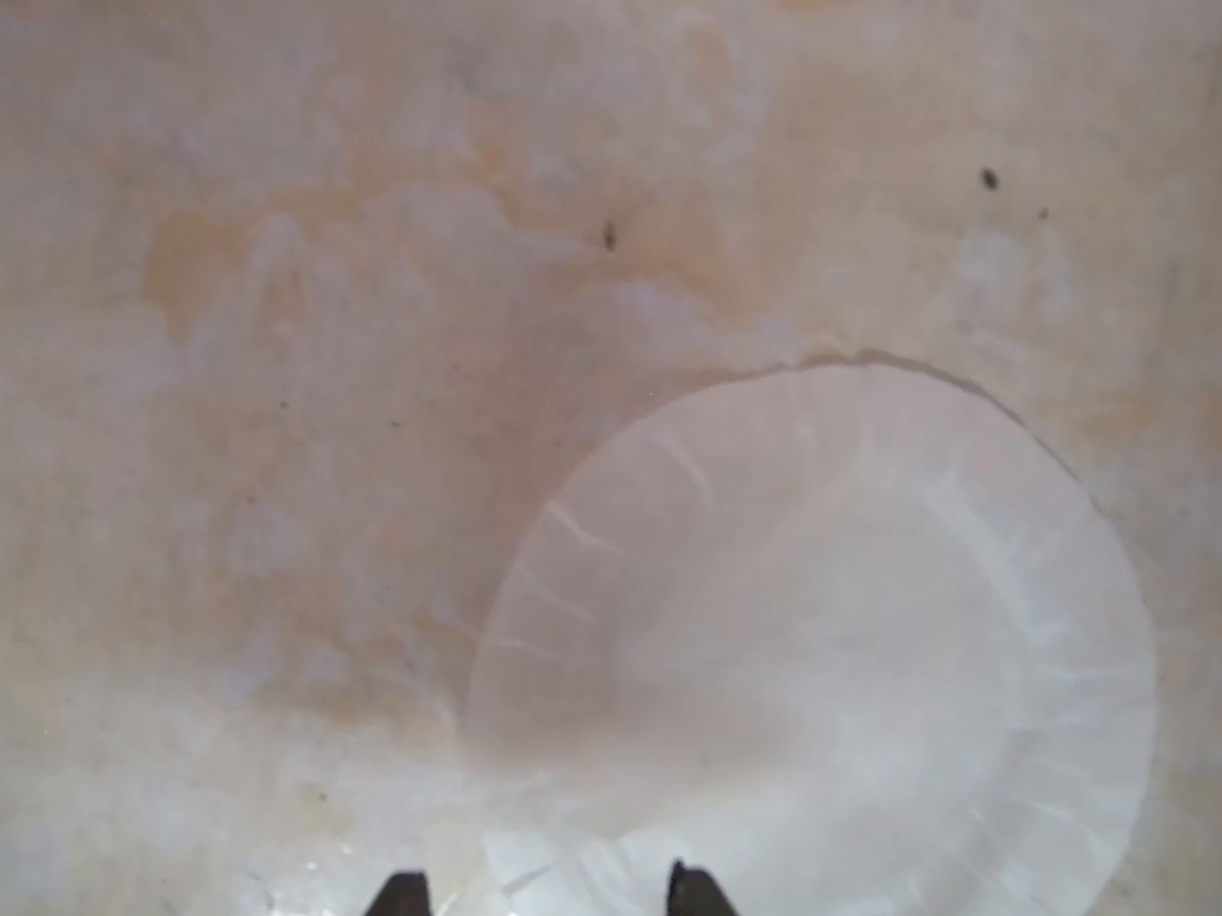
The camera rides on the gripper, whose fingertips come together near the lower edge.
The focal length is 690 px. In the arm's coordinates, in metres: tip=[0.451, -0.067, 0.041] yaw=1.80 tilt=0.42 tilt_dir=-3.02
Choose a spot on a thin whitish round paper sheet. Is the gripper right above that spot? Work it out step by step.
Thin whitish round paper sheet: at (814, 669)
Where the gripper would land: (537, 808)
Gap right in the image ≈ 0.050 m
Gap up in the image ≈ 0.023 m
Image right, in the arm's axes = (cos(yaw), sin(yaw)) = (cos(1.80), sin(1.80)) = (-0.227, 0.974)
Image up, in the arm's axes = (-sin(yaw), cos(yaw)) = (-0.974, -0.227)
Move = gap right · image right + gap up · image up = 0.050 · (-0.227, 0.974) + 0.023 · (-0.974, -0.227) = (-0.034, 0.043) m
Target = tip + move = (0.451, -0.067) + (-0.034, 0.043) = (0.417, -0.024) m
Distance to move = √((-0.034)² + 0.043²) = 0.055 m
Lined up (within 0.02 m)? 0.055 ≥ 0.02, so no
